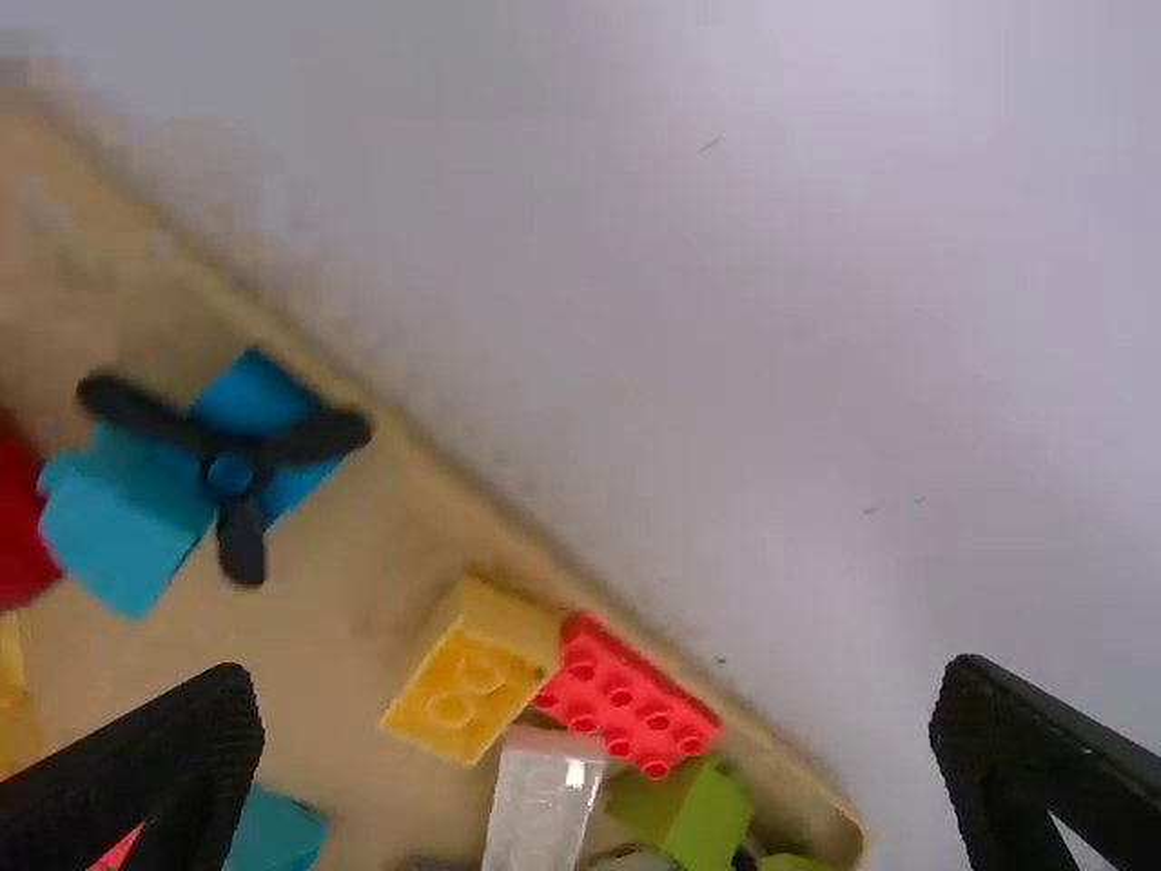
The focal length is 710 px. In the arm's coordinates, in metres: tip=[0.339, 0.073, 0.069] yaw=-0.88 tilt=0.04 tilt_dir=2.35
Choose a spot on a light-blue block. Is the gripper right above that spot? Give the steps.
Light-blue block: at (126, 527)
Going straight down, the gripper lands at: (612, 407)
Offset right in the picture ~ -0.105 m
Offset up in the picture ~ -0.011 m
Picture right, in the arm's axes = (cos(yaw), sin(yaw)) = (cos(-0.88), sin(-0.88)) = (0.637, -0.771)
Picture up, in the arm's axes = (-sin(yaw), cos(yaw)) = (0.771, 0.637)
Move = offset right * picture right + offset up * picture up = -0.105 * (0.637, -0.771) + (-0.011) * (0.771, 0.637) = (-0.075, 0.074) m
New position = tip + move = (0.339, 0.073) + (-0.075, 0.074) = (0.264, 0.147) m
Distance to move = sqrt((-0.075)**2 + 0.074**2) = 0.105 m
Lined up (within 0.02 m)? 0.105 >= 0.02, so no
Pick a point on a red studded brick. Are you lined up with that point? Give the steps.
Red studded brick: at (626, 697)
Going straight down, the gripper lands at: (612, 407)
Offset right in the picture ~ 0.005 m
Offset up in the picture ~ -0.091 m
Picture right, in the arm's axes = (cos(yaw), sin(yaw)) = (cos(-0.88), sin(-0.88)) = (0.637, -0.771)
Picture up, in the arm's axes = (-sin(yaw), cos(yaw)) = (0.771, 0.637)
Move = offset right * picture right + offset up * picture up = 0.005 * (0.637, -0.771) + (-0.091) * (0.771, 0.637) = (-0.067, -0.062) m
New position = tip + move = (0.339, 0.073) + (-0.067, -0.062) = (0.272, 0.011) m
Distance to move = sqrt((-0.067)**2 + (-0.062)**2) = 0.091 m
Lined up (within 0.02 m)? 0.091 >= 0.02, so no
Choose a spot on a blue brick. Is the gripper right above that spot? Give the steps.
Blue brick: at (251, 401)
Going straight down, the gripper lands at: (612, 407)
Offset right in the picture ~ -0.080 m
Offset up in the picture ~ 0.012 m
Picture right, in the arm's axes = (cos(yaw), sin(yaw)) = (cos(-0.88), sin(-0.88)) = (0.637, -0.771)
Picture up, in the arm's axes = (-sin(yaw), cos(yaw)) = (0.771, 0.637)
Move = offset right * picture right + offset up * picture up = -0.080 * (0.637, -0.771) + 0.012 * (0.771, 0.637) = (-0.042, 0.069) m
New position = tip + move = (0.339, 0.073) + (-0.042, 0.069) = (0.297, 0.142) m
Distance to move = sqrt((-0.042)**2 + 0.069**2) = 0.081 m
Lined up (within 0.02 m)? 0.081 >= 0.02, so no
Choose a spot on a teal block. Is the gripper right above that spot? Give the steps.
Teal block: at (278, 837)
Going straight down, the gripper lands at: (612, 407)
Offset right in the picture ~ -0.112 m
Offset up in the picture ~ -0.153 m
Picture right, in the arm's axes = (cos(yaw), sin(yaw)) = (cos(-0.88), sin(-0.88)) = (0.637, -0.771)
Picture up, in the arm's axes = (-sin(yaw), cos(yaw)) = (0.771, 0.637)
Move = offset right * picture right + offset up * picture up = -0.112 * (0.637, -0.771) + (-0.153) * (0.771, 0.637) = (-0.189, -0.011) m
New position = tip + move = (0.339, 0.073) + (-0.189, -0.011) = (0.150, 0.062) m
Distance to move = sqrt((-0.189)**2 + (-0.011)**2) = 0.189 m
Lined up (within 0.02 m)? 0.189 >= 0.02, so no
